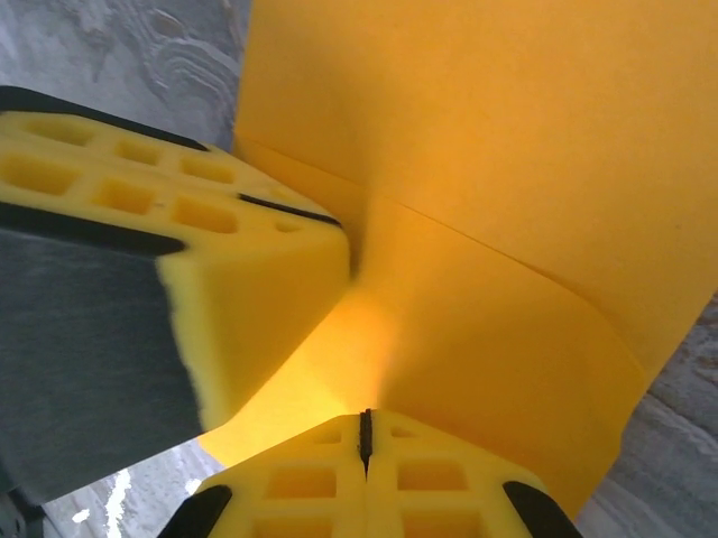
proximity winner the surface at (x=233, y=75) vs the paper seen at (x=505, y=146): paper seen at (x=505, y=146)
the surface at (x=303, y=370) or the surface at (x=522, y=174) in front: surface at (x=522, y=174)
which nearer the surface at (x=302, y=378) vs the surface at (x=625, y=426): surface at (x=625, y=426)
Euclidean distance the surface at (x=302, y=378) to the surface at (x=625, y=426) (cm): 7.0
